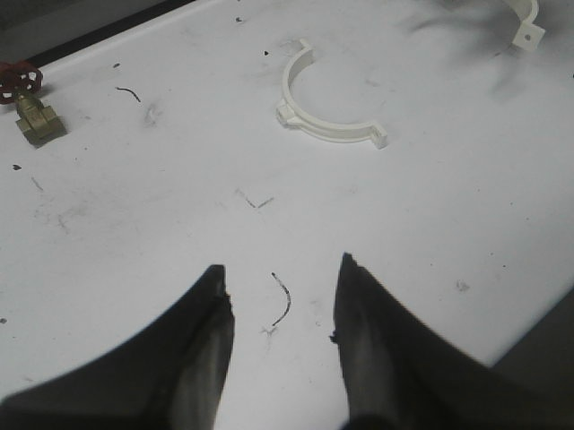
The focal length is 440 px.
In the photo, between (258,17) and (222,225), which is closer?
(222,225)

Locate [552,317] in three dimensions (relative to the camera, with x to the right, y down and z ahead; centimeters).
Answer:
(20.0, 9.3, 33.6)

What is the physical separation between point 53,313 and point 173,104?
0.223 m

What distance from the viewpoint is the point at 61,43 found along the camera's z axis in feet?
1.578

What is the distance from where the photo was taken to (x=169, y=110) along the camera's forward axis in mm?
443

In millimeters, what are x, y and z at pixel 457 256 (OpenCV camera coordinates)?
(139, 50, 361)

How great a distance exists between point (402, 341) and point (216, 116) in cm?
38.4

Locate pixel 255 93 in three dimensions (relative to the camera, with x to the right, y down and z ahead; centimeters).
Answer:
(-3.4, -10.5, 45.5)

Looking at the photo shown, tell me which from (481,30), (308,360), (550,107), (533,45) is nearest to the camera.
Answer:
(308,360)

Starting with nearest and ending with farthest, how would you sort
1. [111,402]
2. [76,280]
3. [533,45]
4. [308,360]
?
[111,402] → [308,360] → [76,280] → [533,45]

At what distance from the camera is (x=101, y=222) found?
1.241 ft

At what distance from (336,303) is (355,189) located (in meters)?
0.275

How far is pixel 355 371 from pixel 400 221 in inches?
11.30

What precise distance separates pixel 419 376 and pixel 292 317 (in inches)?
10.72

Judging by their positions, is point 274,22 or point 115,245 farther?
point 274,22

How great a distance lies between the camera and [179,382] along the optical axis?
0.073 meters

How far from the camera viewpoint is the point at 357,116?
0.439m

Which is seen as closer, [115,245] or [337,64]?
[115,245]

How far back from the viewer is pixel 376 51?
488 mm

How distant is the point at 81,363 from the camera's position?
318mm

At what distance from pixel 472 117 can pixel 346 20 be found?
0.617ft

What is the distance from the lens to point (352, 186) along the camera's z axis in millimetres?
397

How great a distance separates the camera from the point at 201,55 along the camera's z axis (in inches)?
19.10
